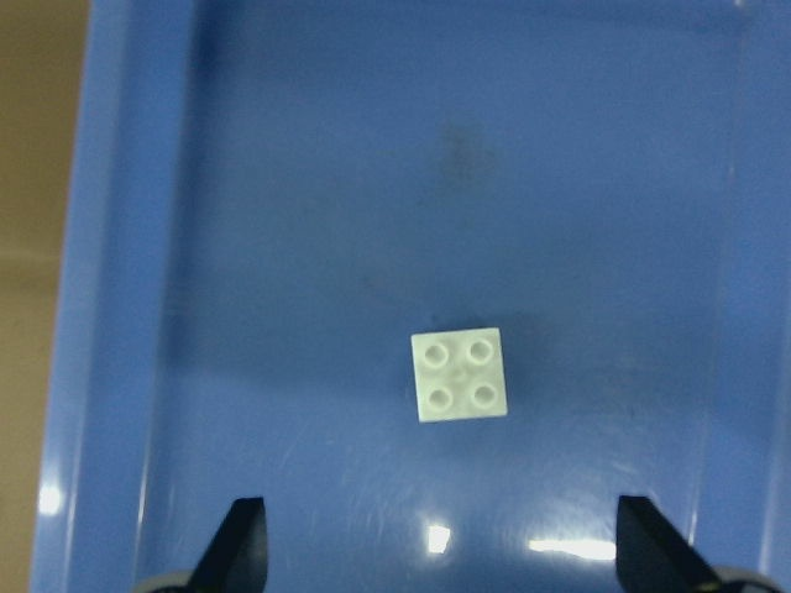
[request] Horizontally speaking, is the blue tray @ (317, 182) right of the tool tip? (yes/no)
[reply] No
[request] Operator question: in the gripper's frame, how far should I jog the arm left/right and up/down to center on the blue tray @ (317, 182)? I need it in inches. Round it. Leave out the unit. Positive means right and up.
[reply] (-2, 4)
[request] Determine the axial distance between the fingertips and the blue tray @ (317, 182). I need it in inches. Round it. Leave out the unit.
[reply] 3
